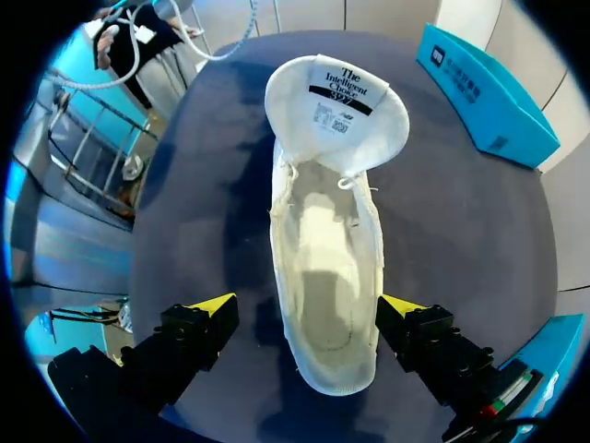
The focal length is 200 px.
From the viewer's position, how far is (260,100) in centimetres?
29.6

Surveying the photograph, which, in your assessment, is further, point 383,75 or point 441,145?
point 383,75

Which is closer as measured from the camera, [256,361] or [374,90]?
[374,90]

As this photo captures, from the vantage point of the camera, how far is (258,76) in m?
0.325

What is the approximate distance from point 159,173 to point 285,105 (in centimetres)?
31.8

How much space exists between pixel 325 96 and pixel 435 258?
0.220m

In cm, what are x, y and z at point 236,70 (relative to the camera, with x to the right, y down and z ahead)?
(-17.9, -39.3, 34.5)

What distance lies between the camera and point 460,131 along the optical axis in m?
0.254

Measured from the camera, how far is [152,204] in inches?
9.95

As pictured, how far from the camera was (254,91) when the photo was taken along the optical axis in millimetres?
306

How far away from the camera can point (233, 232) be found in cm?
22.9

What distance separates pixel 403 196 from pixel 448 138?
172mm

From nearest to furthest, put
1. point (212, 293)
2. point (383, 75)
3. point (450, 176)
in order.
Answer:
point (212, 293) < point (450, 176) < point (383, 75)

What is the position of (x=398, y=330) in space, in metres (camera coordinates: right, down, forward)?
(0.044, 0.050, 0.077)

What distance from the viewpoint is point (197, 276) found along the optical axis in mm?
217

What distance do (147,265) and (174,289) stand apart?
2.96 inches

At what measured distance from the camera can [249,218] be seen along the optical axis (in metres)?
0.233

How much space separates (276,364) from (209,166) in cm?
28.7

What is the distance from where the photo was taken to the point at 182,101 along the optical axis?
0.329 metres

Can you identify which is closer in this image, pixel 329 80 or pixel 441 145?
pixel 329 80

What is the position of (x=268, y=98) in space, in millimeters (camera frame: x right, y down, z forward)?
(-20, -66, 83)

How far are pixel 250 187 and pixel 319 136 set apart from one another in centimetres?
15.2

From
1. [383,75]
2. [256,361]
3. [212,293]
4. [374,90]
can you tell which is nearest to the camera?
[374,90]
